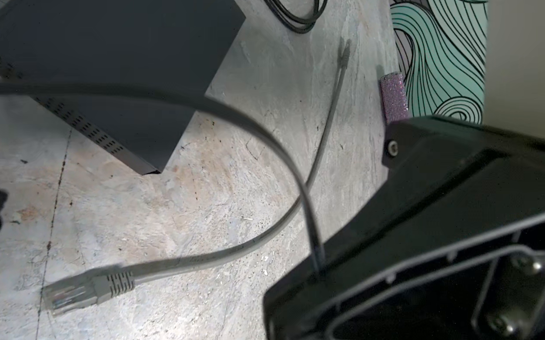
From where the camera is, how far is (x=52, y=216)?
161 millimetres

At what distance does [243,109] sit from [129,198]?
0.446ft

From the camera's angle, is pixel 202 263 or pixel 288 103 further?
pixel 288 103

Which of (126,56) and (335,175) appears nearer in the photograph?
(126,56)

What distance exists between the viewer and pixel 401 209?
82mm

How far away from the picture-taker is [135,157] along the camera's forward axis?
0.599ft

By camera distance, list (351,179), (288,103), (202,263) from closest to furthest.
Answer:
(202,263) → (288,103) → (351,179)

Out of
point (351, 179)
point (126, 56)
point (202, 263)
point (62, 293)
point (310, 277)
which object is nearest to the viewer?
point (310, 277)

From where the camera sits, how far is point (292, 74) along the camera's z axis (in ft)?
1.160

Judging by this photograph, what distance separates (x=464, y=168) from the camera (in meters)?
0.088

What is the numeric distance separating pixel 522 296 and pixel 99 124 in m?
0.196

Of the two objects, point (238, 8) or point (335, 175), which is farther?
point (335, 175)

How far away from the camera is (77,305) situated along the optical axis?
0.154m

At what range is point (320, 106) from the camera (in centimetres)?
39.2

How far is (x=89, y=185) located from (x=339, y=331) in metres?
0.169

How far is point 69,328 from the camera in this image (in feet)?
0.518

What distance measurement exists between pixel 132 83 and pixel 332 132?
0.909 ft

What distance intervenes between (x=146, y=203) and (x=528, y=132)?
0.669ft

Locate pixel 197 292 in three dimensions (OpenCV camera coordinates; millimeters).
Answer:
(-59, 91, 221)

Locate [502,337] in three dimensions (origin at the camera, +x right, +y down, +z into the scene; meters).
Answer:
(0.067, 0.045, 0.082)

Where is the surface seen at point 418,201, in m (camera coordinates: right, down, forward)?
(0.041, 0.009, 0.083)

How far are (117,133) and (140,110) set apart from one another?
0.070ft

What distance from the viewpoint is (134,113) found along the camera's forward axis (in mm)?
182
